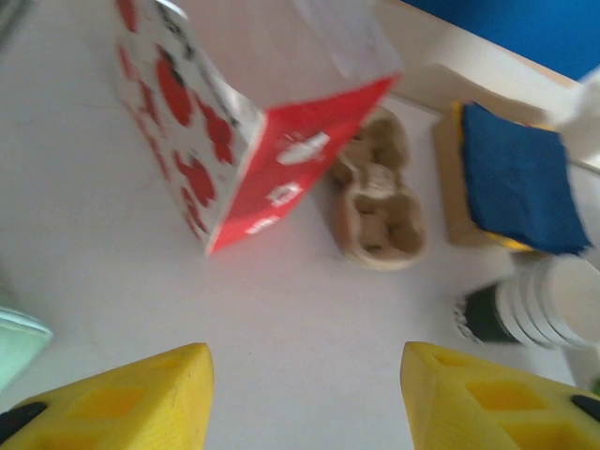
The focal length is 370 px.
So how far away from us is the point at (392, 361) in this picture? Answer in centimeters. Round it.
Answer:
44 cm.
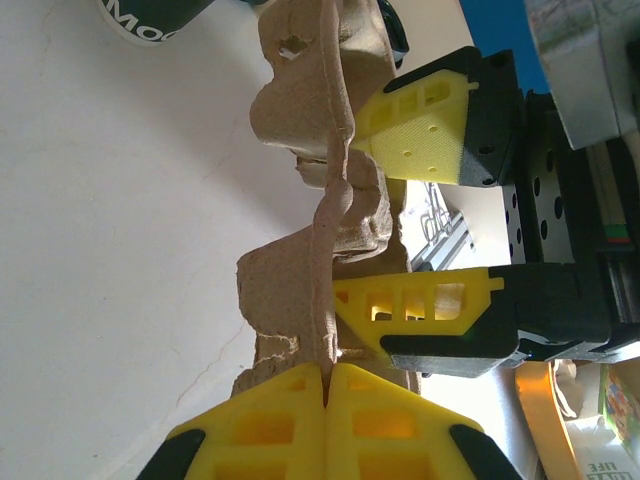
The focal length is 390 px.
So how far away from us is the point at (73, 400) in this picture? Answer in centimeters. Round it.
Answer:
25 cm.
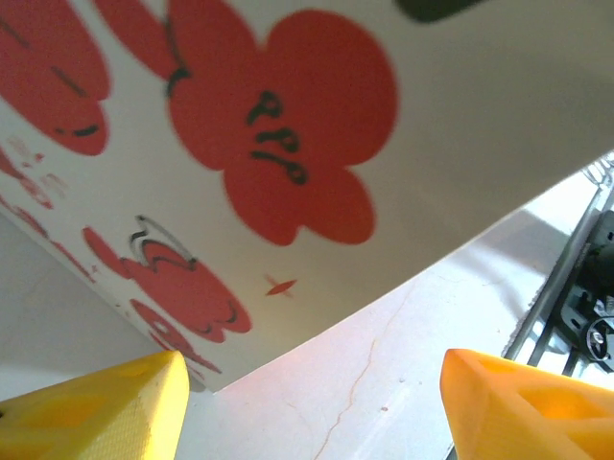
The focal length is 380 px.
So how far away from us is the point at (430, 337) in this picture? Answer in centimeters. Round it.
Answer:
29 cm.
